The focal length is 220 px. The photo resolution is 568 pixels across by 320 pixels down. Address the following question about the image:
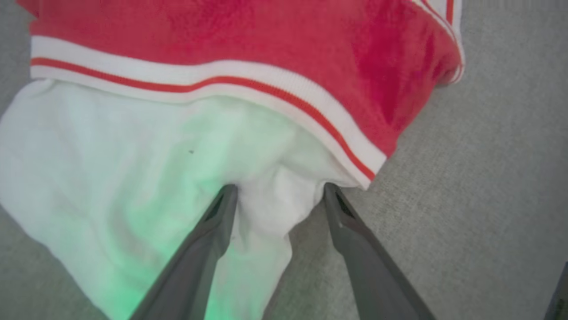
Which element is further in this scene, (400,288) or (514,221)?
(514,221)

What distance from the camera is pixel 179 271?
60 millimetres

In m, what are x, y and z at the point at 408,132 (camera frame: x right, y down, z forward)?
(0.066, -0.012, 0.115)

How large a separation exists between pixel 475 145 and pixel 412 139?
1.40 inches

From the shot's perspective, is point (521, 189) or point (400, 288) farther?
point (521, 189)

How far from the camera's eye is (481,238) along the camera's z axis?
110 mm

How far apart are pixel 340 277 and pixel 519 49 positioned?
16.9cm

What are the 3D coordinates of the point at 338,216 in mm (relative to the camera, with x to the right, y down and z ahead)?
(21, 23, 82)

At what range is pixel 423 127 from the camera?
0.114 meters

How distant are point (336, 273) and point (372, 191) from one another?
44mm

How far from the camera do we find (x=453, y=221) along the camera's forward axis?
110mm

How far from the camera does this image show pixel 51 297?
10.3 centimetres

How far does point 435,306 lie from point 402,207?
0.172 feet

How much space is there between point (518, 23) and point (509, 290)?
0.517 ft

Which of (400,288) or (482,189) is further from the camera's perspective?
(482,189)

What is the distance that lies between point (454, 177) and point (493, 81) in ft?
0.203

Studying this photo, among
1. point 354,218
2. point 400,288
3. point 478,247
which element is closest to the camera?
point 400,288

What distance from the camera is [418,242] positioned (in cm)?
10.8

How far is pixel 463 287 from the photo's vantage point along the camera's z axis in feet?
0.352

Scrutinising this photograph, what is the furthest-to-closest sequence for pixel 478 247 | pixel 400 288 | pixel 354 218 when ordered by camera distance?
1. pixel 478 247
2. pixel 354 218
3. pixel 400 288

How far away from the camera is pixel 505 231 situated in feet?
0.364

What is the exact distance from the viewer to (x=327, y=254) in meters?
0.108

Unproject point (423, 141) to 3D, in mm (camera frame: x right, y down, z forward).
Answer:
(74, -7, 113)
